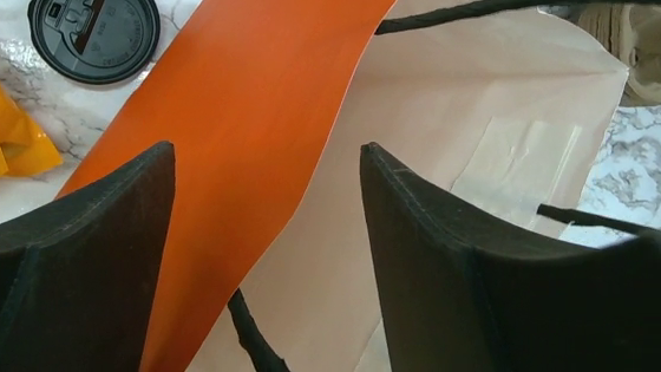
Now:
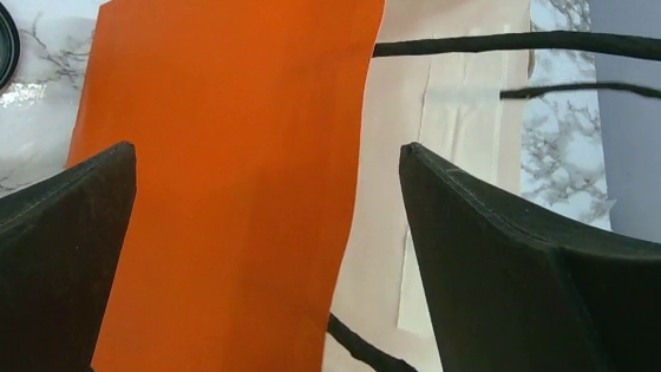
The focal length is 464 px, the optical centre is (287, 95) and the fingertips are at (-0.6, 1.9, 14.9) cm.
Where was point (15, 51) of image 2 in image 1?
[156, 34]
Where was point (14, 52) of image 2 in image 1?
[155, 35]
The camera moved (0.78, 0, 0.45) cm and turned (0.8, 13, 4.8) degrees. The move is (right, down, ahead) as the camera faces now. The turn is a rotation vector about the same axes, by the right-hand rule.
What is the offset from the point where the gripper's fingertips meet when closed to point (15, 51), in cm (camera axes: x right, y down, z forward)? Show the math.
Same point in image 1: (156, 34)
Lens distortion: small, but there's too little parallax to triangulate reliably
Estimated depth ≈ 32.8 cm
Right of the camera ≈ -19.4 cm
Down from the camera ≈ -3.2 cm
From the fingertips = (right, down, depth) - fingertips = (-19.4, -3.2, 32.8) - (-0.6, 1.9, 14.9) = (-18.8, -5.1, 17.9) cm
If I closed now, would that point be between the fingertips? no
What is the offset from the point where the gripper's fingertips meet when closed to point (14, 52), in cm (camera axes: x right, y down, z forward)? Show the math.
Same point in image 1: (155, 35)
Lens distortion: small, but there's too little parallax to triangulate reliably
Estimated depth ≈ 32.8 cm
Right of the camera ≈ -19.5 cm
Down from the camera ≈ -3.1 cm
From the fingertips = (right, down, depth) - fingertips = (-19.5, -3.1, 32.8) - (-0.6, 1.9, 14.9) = (-18.9, -5.0, 17.9) cm
If I closed now, would that point be between the fingertips? no
